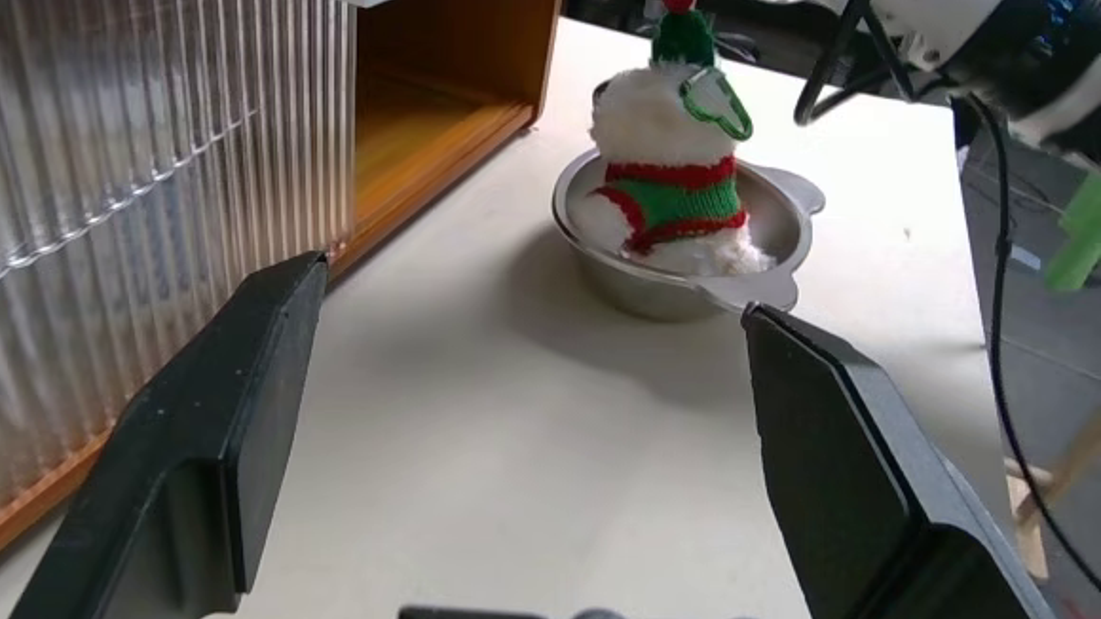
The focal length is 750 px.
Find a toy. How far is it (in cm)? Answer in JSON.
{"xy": [669, 128], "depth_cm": 32.2}
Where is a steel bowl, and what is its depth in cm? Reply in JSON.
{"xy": [783, 200], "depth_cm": 36.1}
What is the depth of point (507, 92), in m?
0.482
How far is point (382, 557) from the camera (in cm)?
22.1
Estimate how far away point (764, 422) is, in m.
0.103
